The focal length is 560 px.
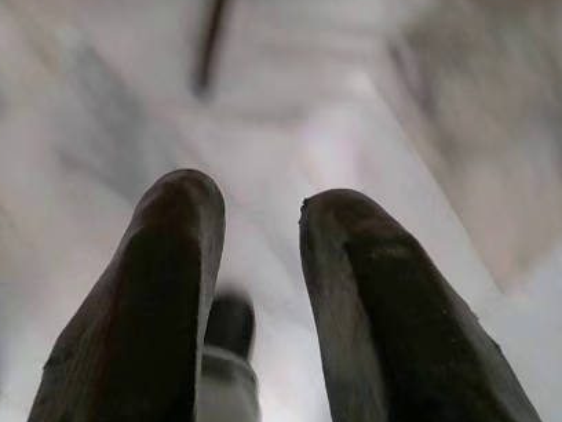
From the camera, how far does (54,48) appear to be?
0.634 m

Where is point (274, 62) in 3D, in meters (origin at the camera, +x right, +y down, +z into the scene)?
(-0.009, -0.178, 0.663)

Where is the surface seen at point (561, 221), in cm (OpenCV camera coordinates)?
(33.3, 1.1, 71.0)

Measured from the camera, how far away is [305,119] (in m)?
0.669

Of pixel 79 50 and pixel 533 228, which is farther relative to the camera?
pixel 533 228

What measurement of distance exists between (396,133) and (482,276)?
0.199 meters

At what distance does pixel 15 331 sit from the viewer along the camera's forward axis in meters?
0.637

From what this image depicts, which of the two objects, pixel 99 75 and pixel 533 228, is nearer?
pixel 99 75

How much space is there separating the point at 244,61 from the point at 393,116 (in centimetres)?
19.1

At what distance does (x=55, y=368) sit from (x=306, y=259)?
1.78 inches

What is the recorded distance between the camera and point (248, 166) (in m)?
0.662

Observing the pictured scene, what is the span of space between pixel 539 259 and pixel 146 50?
53.4 cm

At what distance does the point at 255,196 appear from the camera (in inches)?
26.11

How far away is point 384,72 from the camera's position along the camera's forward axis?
68.1 centimetres

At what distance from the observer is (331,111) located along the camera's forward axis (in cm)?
67.3

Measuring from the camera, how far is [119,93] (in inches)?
25.32

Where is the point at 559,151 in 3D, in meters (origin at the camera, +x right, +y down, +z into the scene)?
(0.334, -0.074, 0.709)

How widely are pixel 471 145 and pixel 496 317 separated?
0.679 ft

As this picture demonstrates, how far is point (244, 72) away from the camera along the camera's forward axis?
65.9 centimetres

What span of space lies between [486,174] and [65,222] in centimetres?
50.8
